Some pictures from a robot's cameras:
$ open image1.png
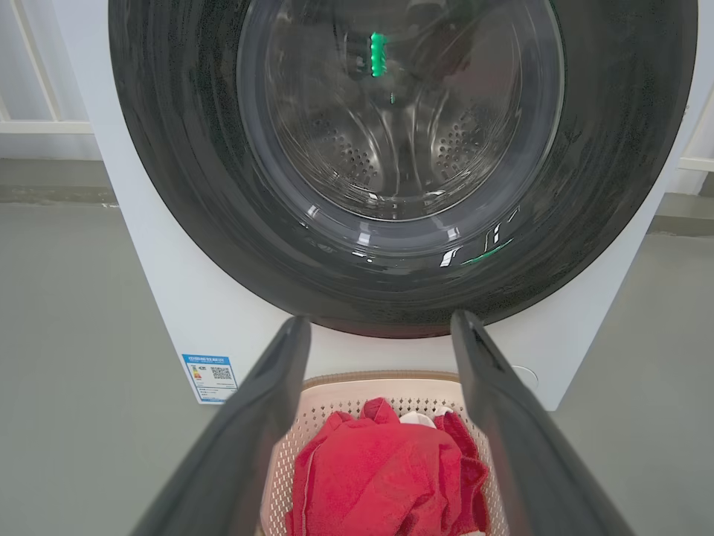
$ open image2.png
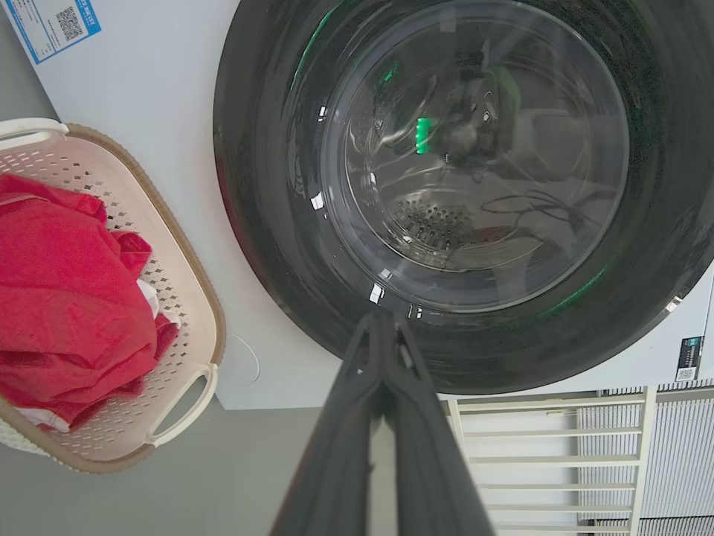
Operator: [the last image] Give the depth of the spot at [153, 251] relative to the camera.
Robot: Roughly 42 cm.
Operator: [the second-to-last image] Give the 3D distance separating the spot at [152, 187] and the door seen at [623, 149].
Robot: Somewhere around 43 cm.
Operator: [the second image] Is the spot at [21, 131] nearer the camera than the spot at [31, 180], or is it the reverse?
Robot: The spot at [21, 131] is the nearer one.
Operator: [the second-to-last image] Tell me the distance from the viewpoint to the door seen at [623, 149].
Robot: The door seen at [623, 149] sits about 28 cm away.
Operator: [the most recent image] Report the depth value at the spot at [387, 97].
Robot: Close to 33 cm.
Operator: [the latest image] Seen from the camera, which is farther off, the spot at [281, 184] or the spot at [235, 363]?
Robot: The spot at [235, 363].
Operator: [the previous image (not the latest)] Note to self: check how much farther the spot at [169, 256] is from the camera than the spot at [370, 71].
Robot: The spot at [169, 256] is farther by 11 cm.
